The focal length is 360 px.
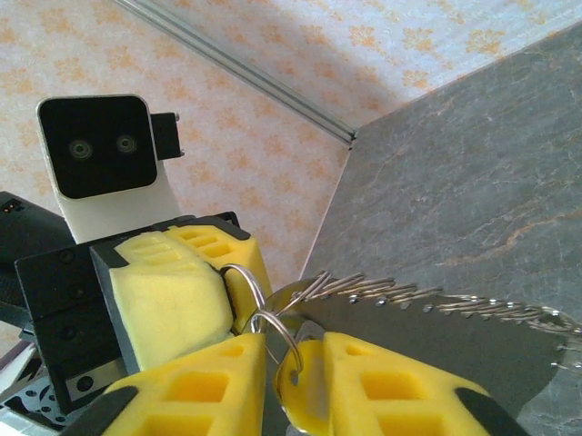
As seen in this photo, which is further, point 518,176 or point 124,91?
point 124,91

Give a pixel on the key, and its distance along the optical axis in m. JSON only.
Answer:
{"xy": [305, 409], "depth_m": 0.091}

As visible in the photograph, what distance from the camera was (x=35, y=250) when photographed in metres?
0.197

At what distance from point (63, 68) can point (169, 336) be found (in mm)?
784

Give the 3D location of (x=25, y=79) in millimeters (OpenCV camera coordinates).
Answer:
(-505, -254, 660)

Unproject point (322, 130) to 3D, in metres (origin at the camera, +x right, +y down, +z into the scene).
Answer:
(0.070, -0.214, 0.898)

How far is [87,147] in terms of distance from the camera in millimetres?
147

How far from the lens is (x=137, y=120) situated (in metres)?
0.157

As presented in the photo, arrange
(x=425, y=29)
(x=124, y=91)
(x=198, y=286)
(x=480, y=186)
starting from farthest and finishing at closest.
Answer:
1. (x=124, y=91)
2. (x=425, y=29)
3. (x=480, y=186)
4. (x=198, y=286)

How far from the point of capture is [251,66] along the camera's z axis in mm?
802

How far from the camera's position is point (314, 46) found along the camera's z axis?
2.186 feet

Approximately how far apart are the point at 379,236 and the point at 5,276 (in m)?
0.490

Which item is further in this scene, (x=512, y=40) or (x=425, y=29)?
(x=425, y=29)

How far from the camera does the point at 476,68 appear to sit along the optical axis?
0.551 m

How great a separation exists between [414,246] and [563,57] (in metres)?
0.288

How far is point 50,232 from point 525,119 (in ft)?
1.617

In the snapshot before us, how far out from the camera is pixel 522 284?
343 mm

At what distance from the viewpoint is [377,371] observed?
70mm
